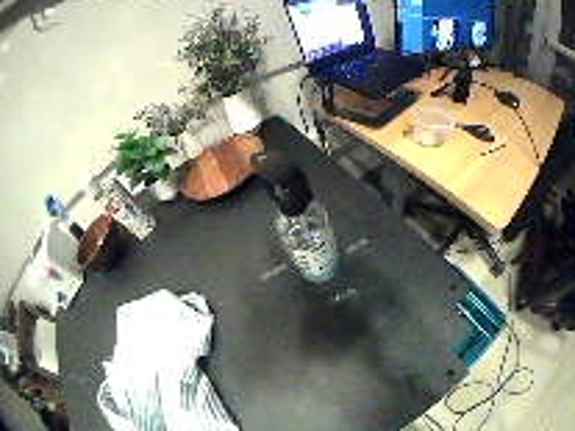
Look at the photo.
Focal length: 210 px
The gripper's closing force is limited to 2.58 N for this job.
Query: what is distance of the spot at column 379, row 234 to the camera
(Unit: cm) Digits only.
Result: 35.7
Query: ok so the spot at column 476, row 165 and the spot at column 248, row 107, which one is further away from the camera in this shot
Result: spot at column 248, row 107
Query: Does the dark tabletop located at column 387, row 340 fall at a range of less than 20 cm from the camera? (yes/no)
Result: No
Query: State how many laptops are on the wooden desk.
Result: One laptop
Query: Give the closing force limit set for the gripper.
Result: The gripper's closing force limit is 2.58 N.
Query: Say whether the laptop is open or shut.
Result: The laptop is open with its screen lit.
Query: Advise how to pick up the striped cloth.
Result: Pinch a raised fold of the fabric and lift it slowly so it doesn't drag across the table.
